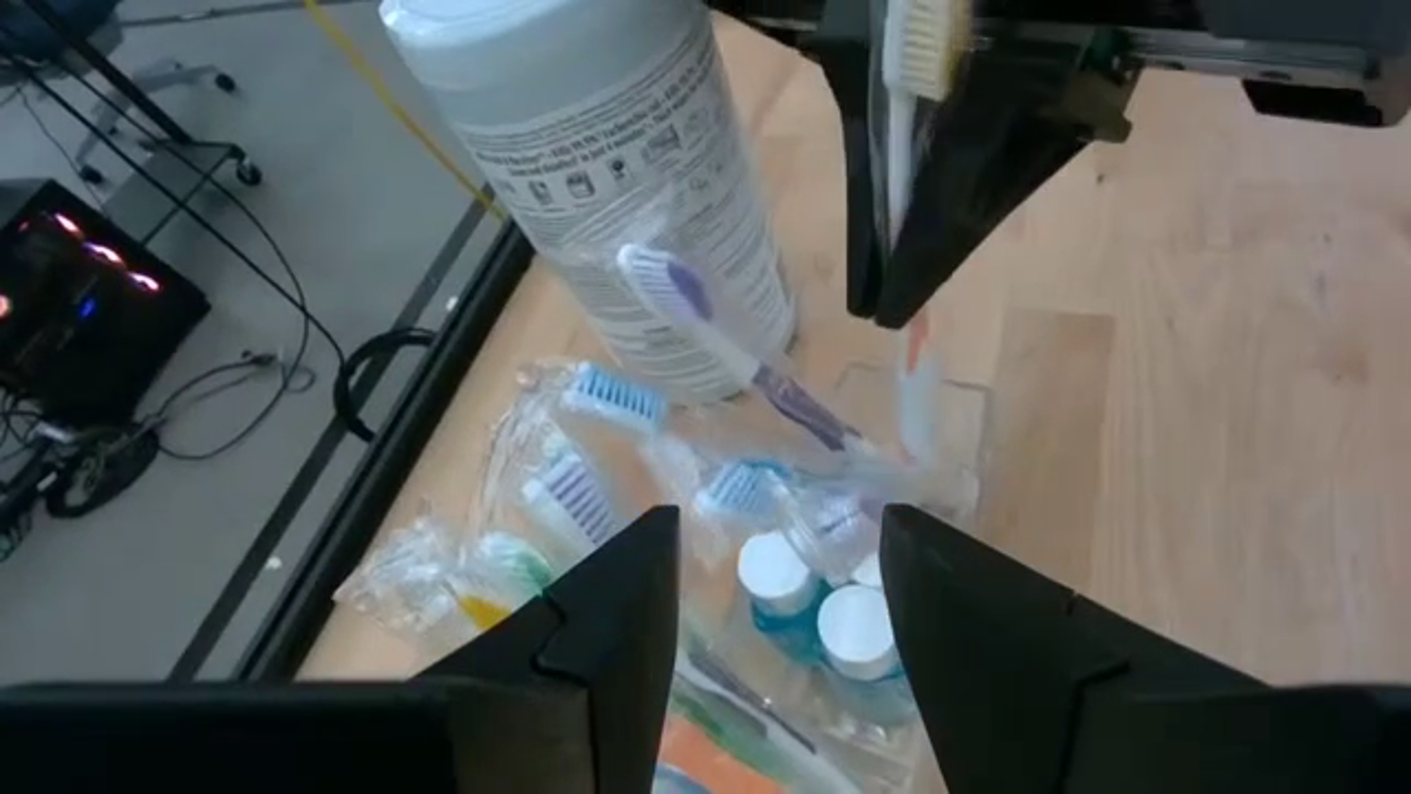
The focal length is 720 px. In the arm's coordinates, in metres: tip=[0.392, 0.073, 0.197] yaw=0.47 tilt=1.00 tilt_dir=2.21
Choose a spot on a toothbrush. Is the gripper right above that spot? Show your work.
Toothbrush: pixel (913, 65)
Spot straight below the gripper: (876, 747)
Offset right in the image ≈ 0.038 m
Offset up in the image ≈ 0.103 m
Image right, in the arm's axes = (cos(yaw), sin(yaw)) = (cos(0.47), sin(0.47)) = (0.892, 0.453)
Image up, in the arm's axes = (-sin(yaw), cos(yaw)) = (-0.453, 0.892)
Move = offset right × image right + offset up × image up = 0.038 × (0.892, 0.453) + 0.103 × (-0.453, 0.892) = (-0.013, 0.109) m
Target = tip + move = (0.392, 0.073) + (-0.013, 0.109) = (0.379, 0.182) m
Length of the move = √((-0.013)² + 0.109²) = 0.110 m
Lined up (within 0.02 m)? 0.110 ≥ 0.02, so no
